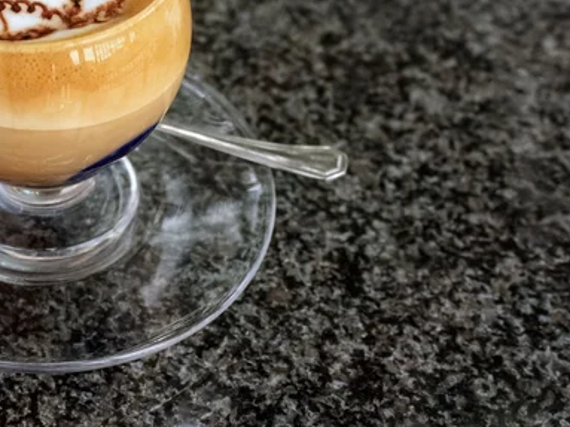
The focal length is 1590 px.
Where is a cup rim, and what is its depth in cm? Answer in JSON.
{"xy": [45, 42], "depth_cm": 41.4}
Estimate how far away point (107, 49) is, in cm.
41.8
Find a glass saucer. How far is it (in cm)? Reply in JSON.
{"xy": [60, 317], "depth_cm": 43.8}
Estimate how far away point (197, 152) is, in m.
0.502
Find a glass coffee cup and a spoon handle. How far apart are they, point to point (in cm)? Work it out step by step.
Glass coffee cup: at (20, 81), depth: about 41.5 cm
Spoon handle: at (270, 152), depth: about 49.0 cm
Offset across the image: about 7.5 cm
Depth offset = 49.0 - 41.5 = 7.5 cm
Distance = sqrt(offset across the image^2 + depth offset^2) = sqrt(7.5^2 + 7.5^2) = 10.6 cm
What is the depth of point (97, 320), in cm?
43.8
